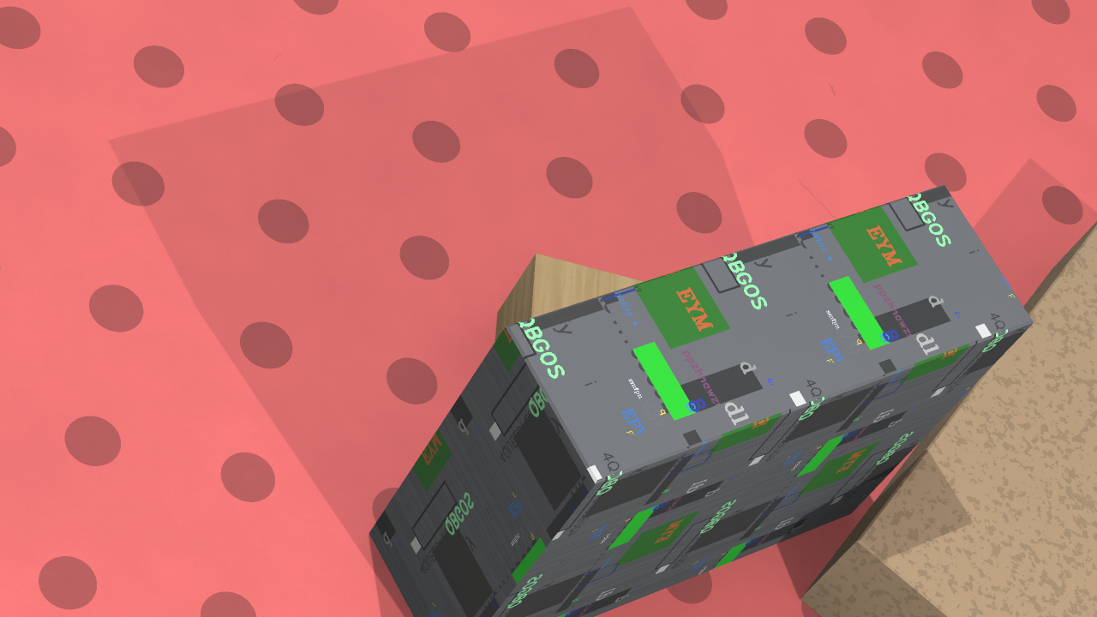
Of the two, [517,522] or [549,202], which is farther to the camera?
[549,202]

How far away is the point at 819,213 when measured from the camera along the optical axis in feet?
3.701

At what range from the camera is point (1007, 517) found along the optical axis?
39.93 inches

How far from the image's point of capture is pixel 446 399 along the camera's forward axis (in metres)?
1.015

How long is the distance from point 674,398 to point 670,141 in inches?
10.66

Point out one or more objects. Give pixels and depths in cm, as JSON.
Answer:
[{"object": "box", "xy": [697, 416], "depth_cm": 86.7}]

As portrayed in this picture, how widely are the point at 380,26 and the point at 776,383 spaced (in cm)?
28.9

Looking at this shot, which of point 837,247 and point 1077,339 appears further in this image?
point 1077,339

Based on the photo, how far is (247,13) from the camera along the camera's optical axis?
1077 millimetres

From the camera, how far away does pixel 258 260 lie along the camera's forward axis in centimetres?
101.8

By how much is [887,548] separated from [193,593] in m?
0.248

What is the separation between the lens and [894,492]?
100.3 centimetres

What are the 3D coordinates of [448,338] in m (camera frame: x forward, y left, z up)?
(1.030, 0.037, -0.011)

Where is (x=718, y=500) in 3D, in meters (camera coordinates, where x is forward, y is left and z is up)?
(0.932, -0.058, -0.065)

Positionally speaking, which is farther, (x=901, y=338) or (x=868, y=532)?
(x=868, y=532)

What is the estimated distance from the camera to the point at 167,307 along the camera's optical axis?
3.258 feet

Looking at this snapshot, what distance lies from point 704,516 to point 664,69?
0.854 ft

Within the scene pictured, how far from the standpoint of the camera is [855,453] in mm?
973
